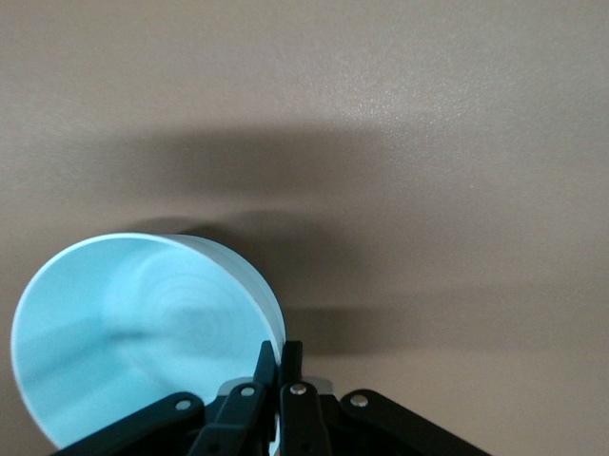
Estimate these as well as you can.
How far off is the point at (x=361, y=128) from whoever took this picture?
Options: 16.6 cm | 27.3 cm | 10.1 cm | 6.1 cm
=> 16.6 cm
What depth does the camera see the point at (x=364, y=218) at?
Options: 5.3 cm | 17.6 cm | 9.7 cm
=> 17.6 cm
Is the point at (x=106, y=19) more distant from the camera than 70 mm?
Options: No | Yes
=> Yes
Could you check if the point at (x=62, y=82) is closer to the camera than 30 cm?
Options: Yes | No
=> Yes
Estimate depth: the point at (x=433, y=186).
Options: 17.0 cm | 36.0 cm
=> 17.0 cm
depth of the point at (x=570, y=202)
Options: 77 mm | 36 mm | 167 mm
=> 167 mm
